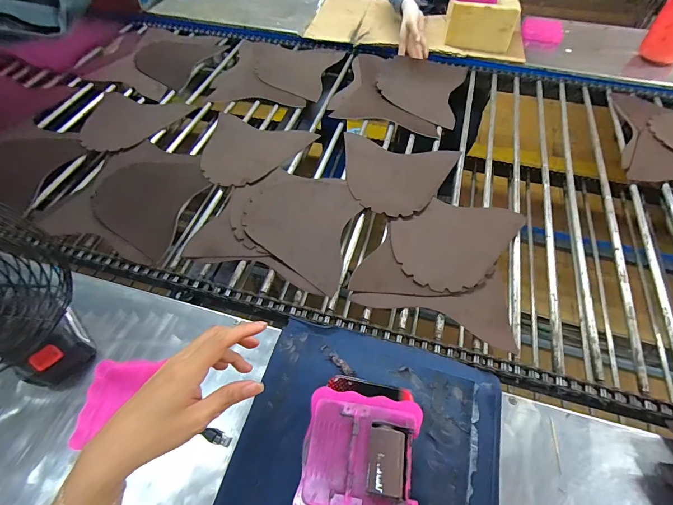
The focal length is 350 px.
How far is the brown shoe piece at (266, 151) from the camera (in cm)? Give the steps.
Endpoints: (219, 114), (318, 136)
Real size ≈ 22.7 cm
Apparent size = √((318 - 219)² + (136 - 114)²) = 101 px
Depth = focal length · real size / apparent size = 350 · 22.7 / 101 = 78.7 cm
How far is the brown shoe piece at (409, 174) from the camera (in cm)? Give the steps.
Endpoints: (344, 137), (459, 156)
Real size ≈ 24.2 cm
Apparent size = √((459 - 344)² + (156 - 137)²) = 117 px
Depth = focal length · real size / apparent size = 350 · 24.2 / 117 = 72.4 cm
